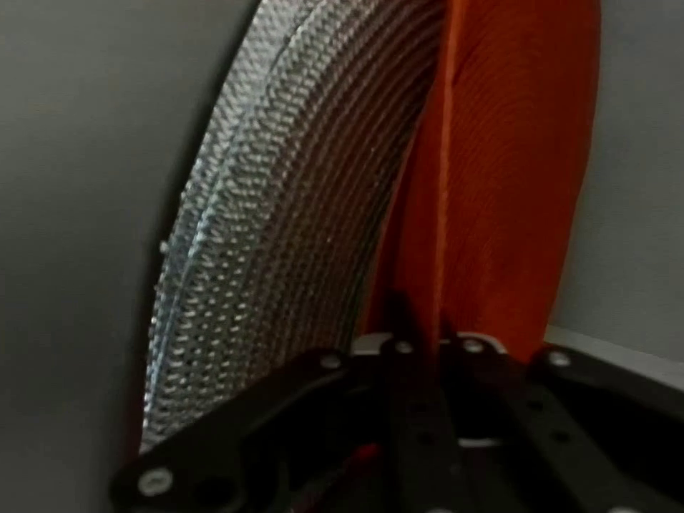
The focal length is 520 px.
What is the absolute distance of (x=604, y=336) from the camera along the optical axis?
24.02 inches

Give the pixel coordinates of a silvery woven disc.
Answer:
[228,286]

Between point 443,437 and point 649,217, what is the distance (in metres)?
0.51

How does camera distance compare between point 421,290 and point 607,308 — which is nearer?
point 421,290

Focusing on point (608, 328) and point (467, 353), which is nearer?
point (467, 353)

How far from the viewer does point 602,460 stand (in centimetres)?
8.1

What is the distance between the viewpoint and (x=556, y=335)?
24.56 inches

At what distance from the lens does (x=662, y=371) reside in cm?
57.2

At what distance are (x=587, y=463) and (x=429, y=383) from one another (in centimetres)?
3.3

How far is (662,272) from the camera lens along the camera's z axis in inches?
21.23

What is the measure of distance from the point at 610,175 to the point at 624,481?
1.629ft

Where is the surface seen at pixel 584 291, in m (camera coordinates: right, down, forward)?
(0.267, 0.039, 0.593)

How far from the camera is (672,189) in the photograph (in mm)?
493

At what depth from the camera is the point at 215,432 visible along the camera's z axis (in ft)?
0.31

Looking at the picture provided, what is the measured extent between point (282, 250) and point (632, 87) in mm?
429

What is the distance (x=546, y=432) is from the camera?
3.57 inches

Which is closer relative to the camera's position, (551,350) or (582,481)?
(582,481)

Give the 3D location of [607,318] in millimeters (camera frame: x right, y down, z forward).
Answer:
(294, 69, 596)
